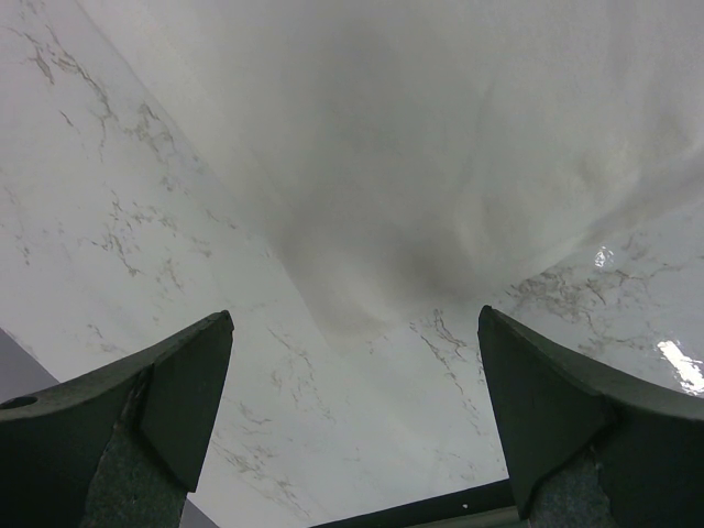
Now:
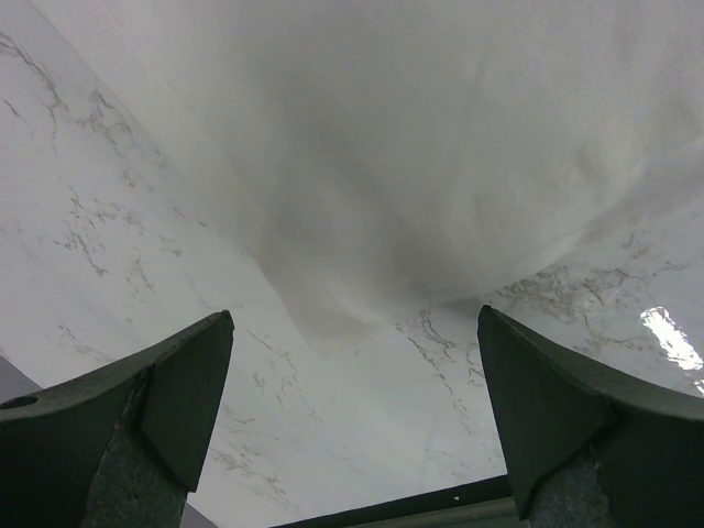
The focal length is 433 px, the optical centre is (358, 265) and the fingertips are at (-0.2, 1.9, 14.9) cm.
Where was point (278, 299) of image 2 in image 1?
[299, 298]
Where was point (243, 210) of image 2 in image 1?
[271, 212]
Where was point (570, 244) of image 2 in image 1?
[573, 246]
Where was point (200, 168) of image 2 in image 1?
[234, 173]
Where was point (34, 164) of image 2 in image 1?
[81, 170]
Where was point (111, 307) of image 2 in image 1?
[140, 306]
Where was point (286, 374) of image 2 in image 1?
[303, 373]
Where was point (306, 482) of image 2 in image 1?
[317, 485]
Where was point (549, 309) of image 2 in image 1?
[554, 309]
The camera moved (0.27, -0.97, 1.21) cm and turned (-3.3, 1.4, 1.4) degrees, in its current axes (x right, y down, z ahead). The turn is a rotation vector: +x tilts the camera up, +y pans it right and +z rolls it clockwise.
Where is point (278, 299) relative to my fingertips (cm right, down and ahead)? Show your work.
Match in image 1: (299, 298)
Lens distortion: small
Without the rotation = (299, 298) rotated by (3.3, -1.4, -1.4) degrees = (289, 275)
Shift in y = 275 − 299 = -24 px
Pixels from centre = 275 − 265 = 10 px
Depth = (focal length × move down − pixels from centre × move ahead) ÷ shift = (433 × (-0.97) − 10 × 1.21) ÷ (-24) = (-420.01 − 12.1) ÷ (-24) = -432.11 ÷ (-24) = 18.0 cm
Right of the camera = (x − centre x) × depth ÷ focal length = (278 − 358) × 18.0 ÷ 433 = -3.3 cm
Down from the camera = (y − centre y) × depth ÷ focal length = (299 − 265) × 18.0 ÷ 433 = 1.4 cm
Offset = (right, down, depth) − fingertips = (-3.3, 1.4, 18.0) − (-0.2, 1.9, 14.9) = (-3.1, -0.5, 3.1) cm
Would the fingertips close on that exact spot? no
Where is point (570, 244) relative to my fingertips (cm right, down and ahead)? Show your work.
Match in image 1: (573, 246)
Lens distortion: small
Without the rotation = (573, 246) rotated by (3.3, -1.4, -1.4) degrees = (560, 216)
Shift in y = 216 − 244 = -28 px
Pixels from centre = 216 − 265 = -49 px
Depth = (focal length × move down − pixels from centre × move ahead) ÷ shift = (433 × (-0.97) − (-49) × 1.21) ÷ (-28) = (-420.01 − (-59.29)) ÷ (-28) = -360.72 ÷ (-28) = 12.9 cm
Right of the camera = (x − centre x) × depth ÷ focal length = (570 − 358) × 12.9 ÷ 433 = 6.3 cm
Down from the camera = (y − centre y) × depth ÷ focal length = (244 − 265) × 12.9 ÷ 433 = -0.6 cm
Offset = (right, down, depth) − fingertips = (6.3, -0.6, 12.9) − (-0.2, 1.9, 14.9) = (6.5, -2.5, -2.0) cm
Would the fingertips close on that exact spot? no
